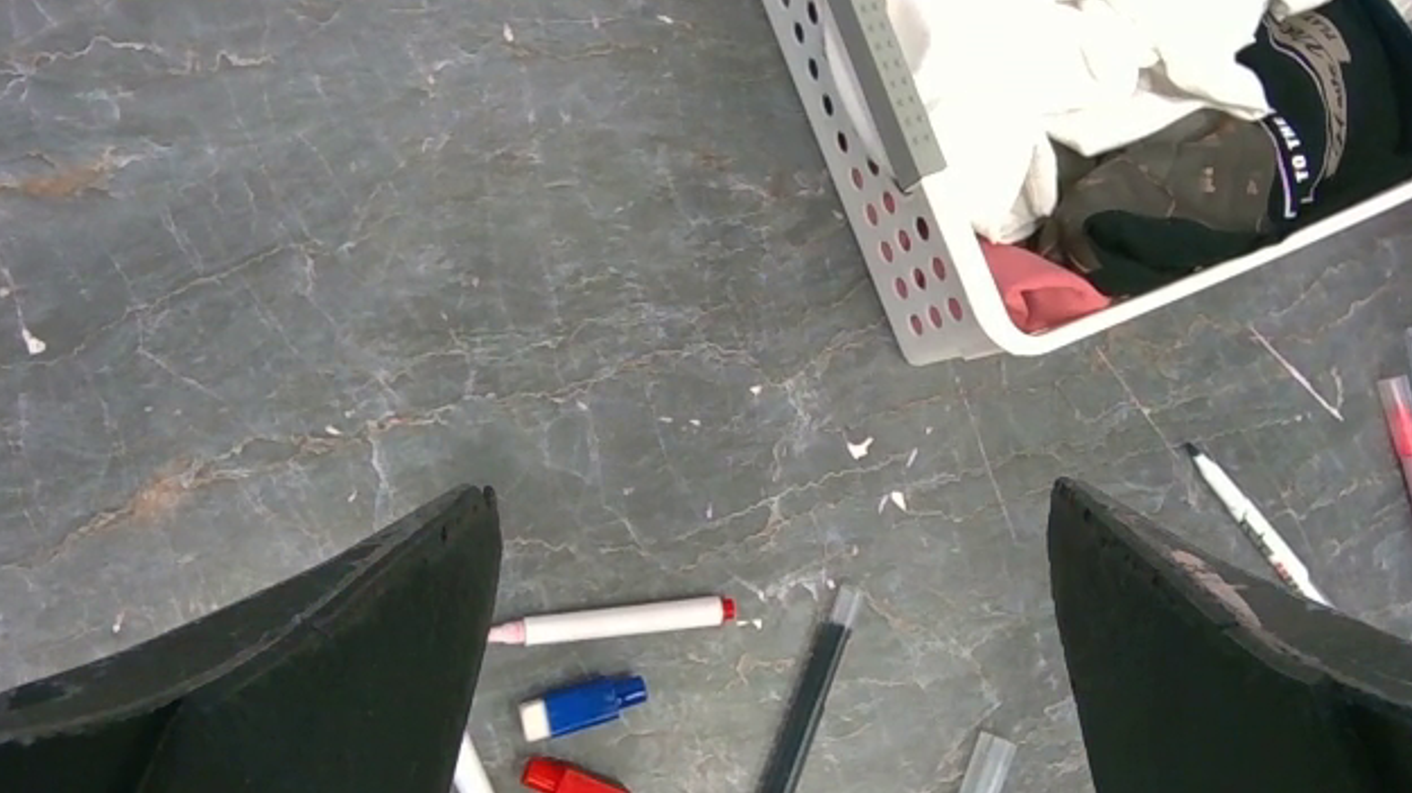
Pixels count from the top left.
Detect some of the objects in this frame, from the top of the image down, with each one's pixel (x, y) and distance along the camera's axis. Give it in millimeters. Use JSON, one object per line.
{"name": "pink cloth", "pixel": [1040, 294], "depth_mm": 319}
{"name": "white marker", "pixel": [701, 611], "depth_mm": 334}
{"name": "blue marker cap", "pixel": [559, 712], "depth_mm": 311}

